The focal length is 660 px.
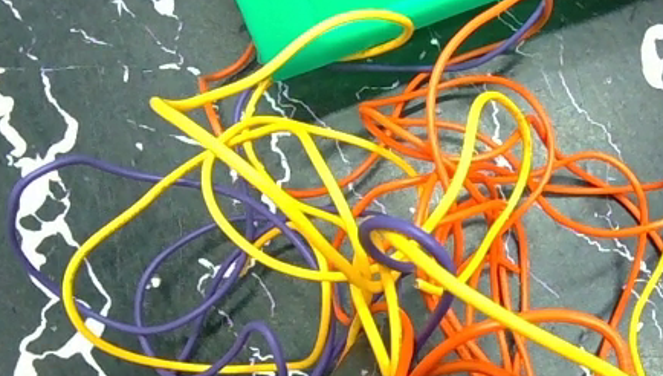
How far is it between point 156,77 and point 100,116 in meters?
0.02

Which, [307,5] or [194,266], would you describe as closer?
[307,5]

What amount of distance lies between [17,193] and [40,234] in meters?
0.01

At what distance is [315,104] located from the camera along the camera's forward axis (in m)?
0.20

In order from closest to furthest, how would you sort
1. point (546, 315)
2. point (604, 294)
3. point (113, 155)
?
1. point (546, 315)
2. point (604, 294)
3. point (113, 155)

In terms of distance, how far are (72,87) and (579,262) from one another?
154 mm

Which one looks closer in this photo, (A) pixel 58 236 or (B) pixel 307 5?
(B) pixel 307 5

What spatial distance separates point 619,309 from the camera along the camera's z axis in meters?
0.18

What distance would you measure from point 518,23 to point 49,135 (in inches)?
5.51

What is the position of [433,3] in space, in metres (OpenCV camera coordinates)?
(0.025, -0.044, 0.165)

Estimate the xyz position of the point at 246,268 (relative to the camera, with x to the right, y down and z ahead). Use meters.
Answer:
(-0.023, 0.023, 0.188)

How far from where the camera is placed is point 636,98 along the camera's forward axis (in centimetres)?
19.0

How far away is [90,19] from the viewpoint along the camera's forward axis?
0.21m

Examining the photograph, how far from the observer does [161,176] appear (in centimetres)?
19.6

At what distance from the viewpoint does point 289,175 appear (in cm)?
19.3

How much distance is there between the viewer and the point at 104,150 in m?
0.20

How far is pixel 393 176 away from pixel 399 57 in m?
0.04

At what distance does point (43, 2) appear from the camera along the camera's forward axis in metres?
0.21

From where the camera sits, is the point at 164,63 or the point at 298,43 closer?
the point at 298,43

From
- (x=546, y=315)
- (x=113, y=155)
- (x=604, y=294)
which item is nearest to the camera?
(x=546, y=315)

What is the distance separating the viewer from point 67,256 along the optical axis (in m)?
0.19

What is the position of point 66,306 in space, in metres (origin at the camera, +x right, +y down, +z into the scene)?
(-0.070, 0.032, 0.182)

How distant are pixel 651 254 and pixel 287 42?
0.378 feet
